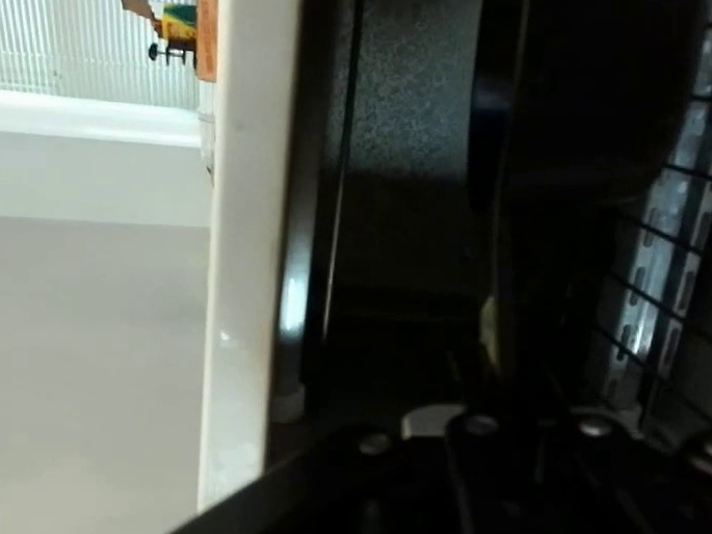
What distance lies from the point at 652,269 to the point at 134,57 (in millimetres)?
2080

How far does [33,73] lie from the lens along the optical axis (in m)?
2.16

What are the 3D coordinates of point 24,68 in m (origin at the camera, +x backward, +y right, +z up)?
(-2.150, -0.922, 0.551)

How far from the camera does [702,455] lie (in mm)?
117

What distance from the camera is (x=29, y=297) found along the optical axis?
2.05m

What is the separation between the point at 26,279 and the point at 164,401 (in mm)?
603

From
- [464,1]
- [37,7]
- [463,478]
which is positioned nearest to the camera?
[463,478]

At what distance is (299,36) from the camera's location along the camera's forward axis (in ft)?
0.51

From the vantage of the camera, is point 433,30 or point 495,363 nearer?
point 495,363

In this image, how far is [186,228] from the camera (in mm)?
2351

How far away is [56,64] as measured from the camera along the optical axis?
2.15 m

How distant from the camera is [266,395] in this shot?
0.18 metres

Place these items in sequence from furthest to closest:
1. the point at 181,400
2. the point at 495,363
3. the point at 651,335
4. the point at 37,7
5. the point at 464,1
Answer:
1. the point at 37,7
2. the point at 181,400
3. the point at 464,1
4. the point at 651,335
5. the point at 495,363

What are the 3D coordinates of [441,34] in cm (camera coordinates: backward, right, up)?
(-38.7, 4.2, 11.5)

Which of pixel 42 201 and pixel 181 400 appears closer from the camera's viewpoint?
pixel 181 400

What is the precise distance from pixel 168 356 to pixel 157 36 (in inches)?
33.88

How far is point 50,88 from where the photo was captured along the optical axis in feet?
7.13

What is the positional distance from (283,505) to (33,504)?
1.70m

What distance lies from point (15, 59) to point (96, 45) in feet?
0.76

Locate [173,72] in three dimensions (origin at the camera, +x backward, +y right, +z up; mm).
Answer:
(-2167, -513, 544)

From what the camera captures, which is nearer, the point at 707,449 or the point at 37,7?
the point at 707,449

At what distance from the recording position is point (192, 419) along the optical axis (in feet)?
5.86

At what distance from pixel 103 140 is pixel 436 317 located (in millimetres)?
2000
